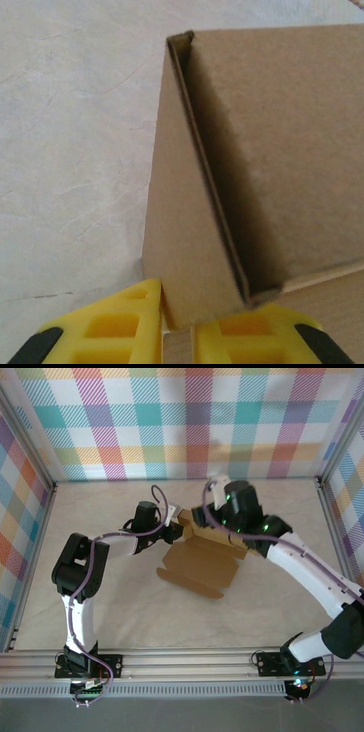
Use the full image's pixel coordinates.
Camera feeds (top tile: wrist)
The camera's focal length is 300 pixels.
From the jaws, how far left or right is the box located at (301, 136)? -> Close to 1.6 centimeters to the right.
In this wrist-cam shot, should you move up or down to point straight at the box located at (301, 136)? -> Camera frame says up.
